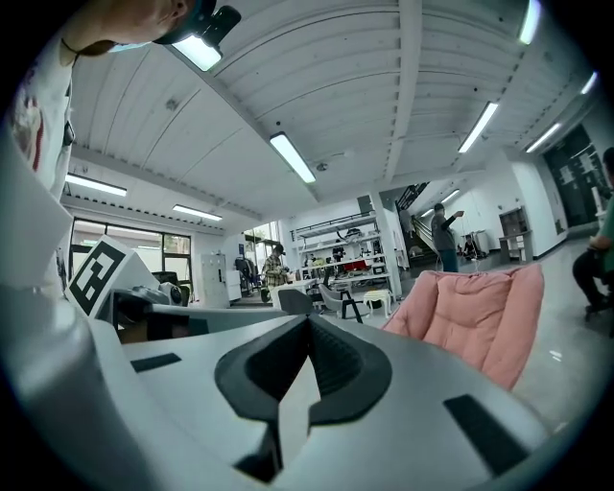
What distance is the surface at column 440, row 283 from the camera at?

0.56 metres

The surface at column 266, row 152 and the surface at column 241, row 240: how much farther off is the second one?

2.86 metres

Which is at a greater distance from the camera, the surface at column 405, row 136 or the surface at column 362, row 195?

The surface at column 362, row 195

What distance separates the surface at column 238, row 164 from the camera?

2.08 metres

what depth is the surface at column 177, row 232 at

3.41 metres

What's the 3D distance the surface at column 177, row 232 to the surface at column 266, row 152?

3.71 metres

